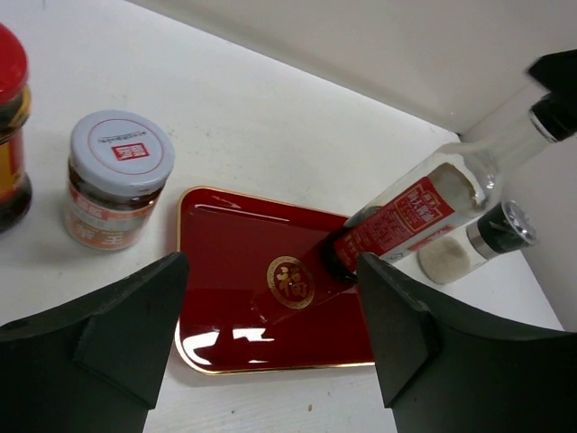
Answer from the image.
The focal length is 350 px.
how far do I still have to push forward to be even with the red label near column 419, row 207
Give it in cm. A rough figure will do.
about 11 cm
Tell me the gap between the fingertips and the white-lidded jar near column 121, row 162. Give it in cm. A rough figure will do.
about 12 cm
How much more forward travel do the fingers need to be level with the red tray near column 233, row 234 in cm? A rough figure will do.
about 13 cm
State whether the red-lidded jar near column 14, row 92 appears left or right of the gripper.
left
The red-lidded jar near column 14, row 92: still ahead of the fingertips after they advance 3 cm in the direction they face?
yes
